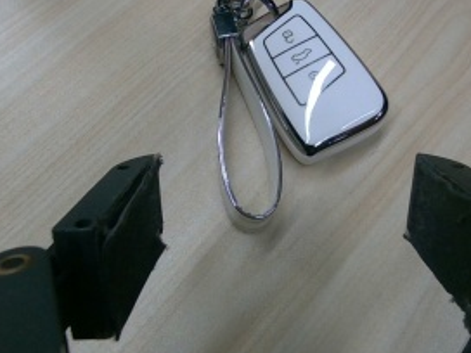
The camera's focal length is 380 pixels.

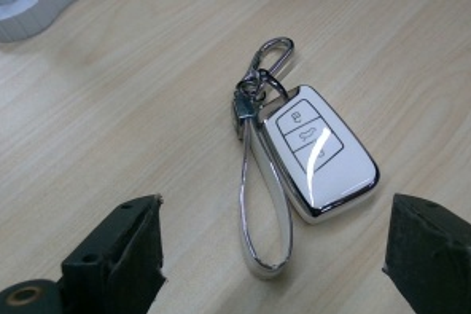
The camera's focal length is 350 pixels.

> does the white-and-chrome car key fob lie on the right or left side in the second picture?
right
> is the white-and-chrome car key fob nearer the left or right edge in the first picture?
right
